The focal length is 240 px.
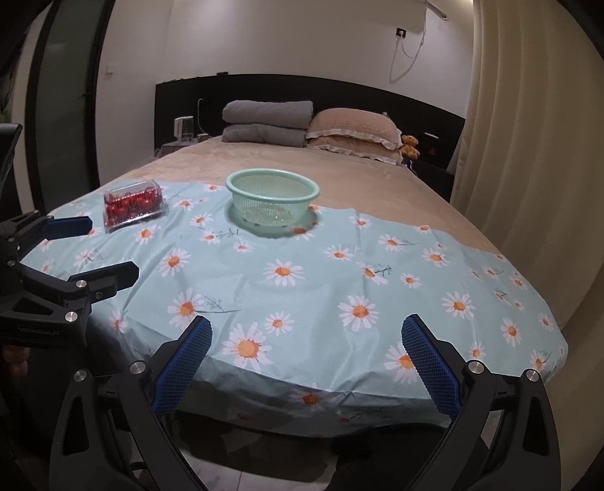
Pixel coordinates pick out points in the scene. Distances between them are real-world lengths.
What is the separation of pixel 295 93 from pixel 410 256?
71.59 inches

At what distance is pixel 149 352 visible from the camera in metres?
0.251

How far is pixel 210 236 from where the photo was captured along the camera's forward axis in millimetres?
431

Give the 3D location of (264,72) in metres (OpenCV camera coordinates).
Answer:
(-0.335, -1.524, 1.668)

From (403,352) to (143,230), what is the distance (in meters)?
0.509

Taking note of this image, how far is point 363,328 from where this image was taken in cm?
29.3

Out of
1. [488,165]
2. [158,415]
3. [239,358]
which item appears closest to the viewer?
[158,415]

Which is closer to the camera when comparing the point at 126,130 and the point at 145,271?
the point at 145,271

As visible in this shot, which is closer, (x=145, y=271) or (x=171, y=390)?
(x=171, y=390)

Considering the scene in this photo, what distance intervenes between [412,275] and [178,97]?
97.32 inches

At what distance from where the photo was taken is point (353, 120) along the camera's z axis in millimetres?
1467

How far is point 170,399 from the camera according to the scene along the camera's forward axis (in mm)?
63

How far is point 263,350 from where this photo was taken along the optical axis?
0.866 feet

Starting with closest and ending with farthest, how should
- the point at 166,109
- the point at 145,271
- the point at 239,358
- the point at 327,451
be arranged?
the point at 239,358, the point at 145,271, the point at 327,451, the point at 166,109

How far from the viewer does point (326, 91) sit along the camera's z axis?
1.665 metres

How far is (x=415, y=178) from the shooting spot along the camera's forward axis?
48.74 inches

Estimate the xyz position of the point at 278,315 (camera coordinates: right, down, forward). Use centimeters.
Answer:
(-3.1, 9.2, 30.3)

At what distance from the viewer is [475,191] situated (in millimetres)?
1302

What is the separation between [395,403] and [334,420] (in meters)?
0.089

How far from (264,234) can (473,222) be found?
153.8cm

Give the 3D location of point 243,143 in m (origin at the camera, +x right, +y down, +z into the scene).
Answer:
(-0.399, -0.693, 1.477)

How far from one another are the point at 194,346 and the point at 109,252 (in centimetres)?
41.3
